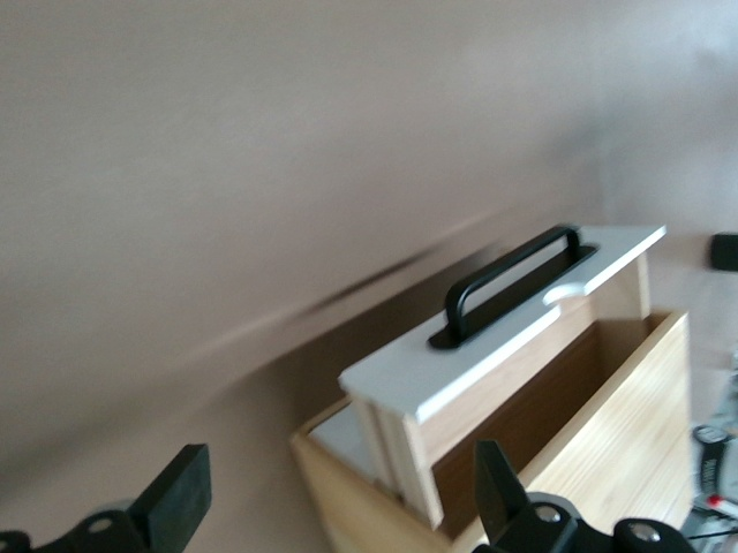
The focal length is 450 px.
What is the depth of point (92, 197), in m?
0.297
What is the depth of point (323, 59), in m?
0.387
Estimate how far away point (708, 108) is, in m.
0.940
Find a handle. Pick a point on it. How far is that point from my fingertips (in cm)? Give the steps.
Where the fingertips would meet: at (344, 450), depth ≈ 16.4 cm
Handle: at (457, 331), depth ≈ 30.8 cm
Forward = object depth - fingertip depth = 30.8 - 16.4 = 14.4 cm
Right of the fingertips ≈ 6.9 cm
Down from the fingertips ≈ -2.8 cm
Total distance = √(forward² + right² + down²) = √(14.4² + 6.9² + (-2.8)²) = 16.2 cm
